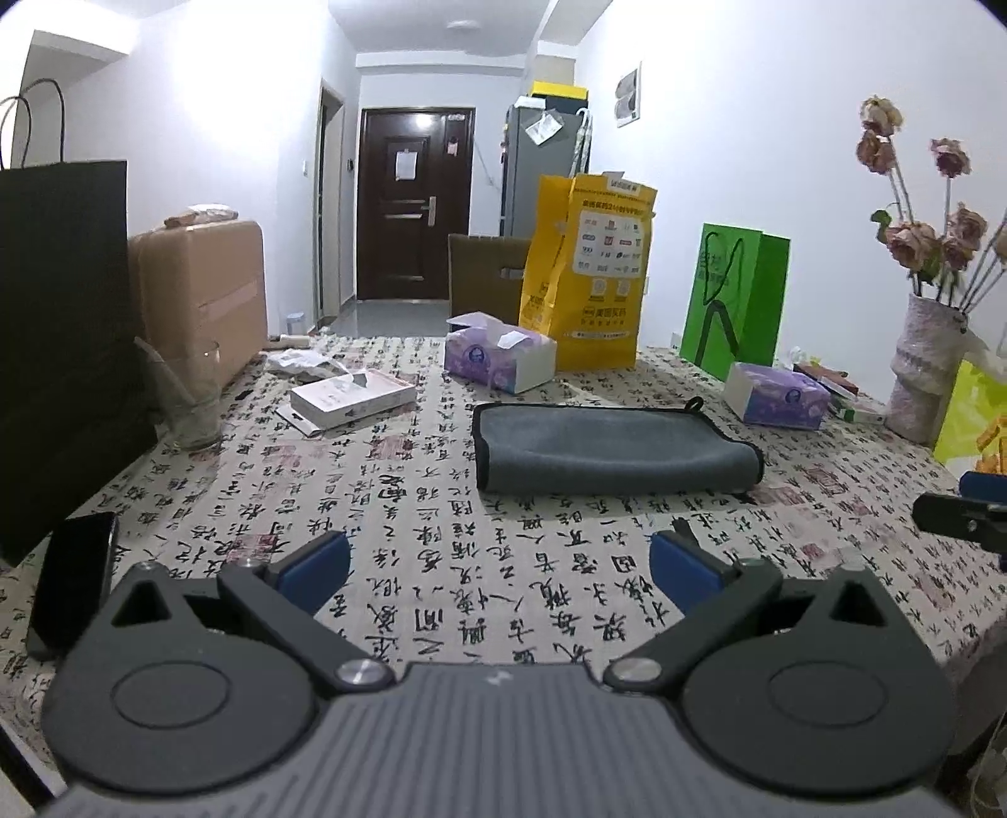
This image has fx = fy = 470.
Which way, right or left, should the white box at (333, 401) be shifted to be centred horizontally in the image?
right
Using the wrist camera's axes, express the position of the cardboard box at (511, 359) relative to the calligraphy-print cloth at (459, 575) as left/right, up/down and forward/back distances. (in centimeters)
4.3 centimetres to the right, 18.5 centimetres up, 28.6 centimetres forward
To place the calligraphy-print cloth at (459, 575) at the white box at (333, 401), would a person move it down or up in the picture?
up
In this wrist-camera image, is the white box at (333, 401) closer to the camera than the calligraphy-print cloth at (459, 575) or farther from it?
farther
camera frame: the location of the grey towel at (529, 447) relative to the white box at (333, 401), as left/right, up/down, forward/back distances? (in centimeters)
21.6 centimetres to the right, 4.6 centimetres down, 7.0 centimetres back
